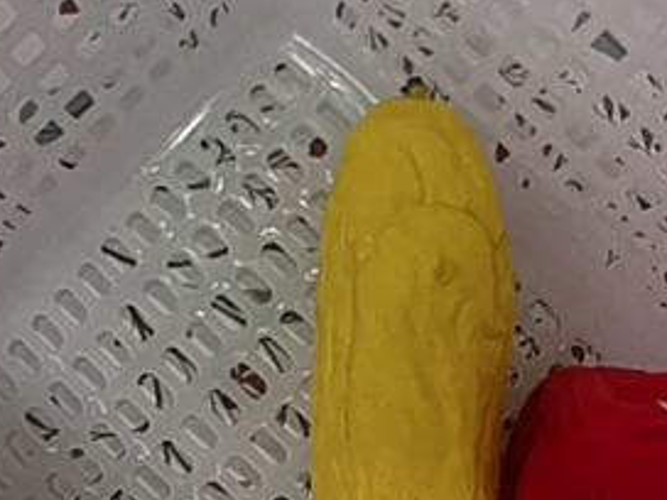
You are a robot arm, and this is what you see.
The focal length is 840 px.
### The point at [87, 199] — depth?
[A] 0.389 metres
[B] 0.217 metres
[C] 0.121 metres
B

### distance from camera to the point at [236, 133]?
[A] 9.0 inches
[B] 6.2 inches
A

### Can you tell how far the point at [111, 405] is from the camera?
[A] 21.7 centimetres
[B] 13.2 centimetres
A

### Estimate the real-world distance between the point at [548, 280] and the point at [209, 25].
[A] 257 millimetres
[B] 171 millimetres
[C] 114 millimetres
C

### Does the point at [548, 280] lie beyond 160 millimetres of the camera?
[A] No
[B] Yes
B

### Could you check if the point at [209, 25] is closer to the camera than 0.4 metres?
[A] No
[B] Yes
B

